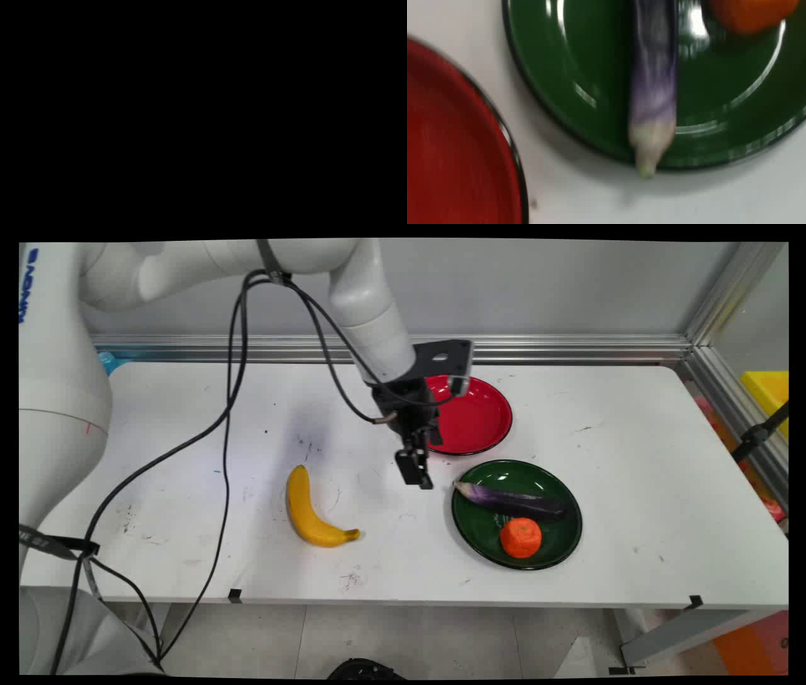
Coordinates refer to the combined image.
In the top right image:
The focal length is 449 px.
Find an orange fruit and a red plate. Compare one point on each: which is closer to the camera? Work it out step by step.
Orange fruit: pixel (753, 4), depth ≈ 26.6 cm
Red plate: pixel (449, 211), depth ≈ 30.5 cm
Depths: 26.6 < 30.5
Answer: orange fruit
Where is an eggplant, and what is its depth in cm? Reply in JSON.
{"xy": [653, 84], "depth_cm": 26.6}
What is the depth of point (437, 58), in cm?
27.3
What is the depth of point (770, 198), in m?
0.308
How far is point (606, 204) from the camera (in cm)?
30.9
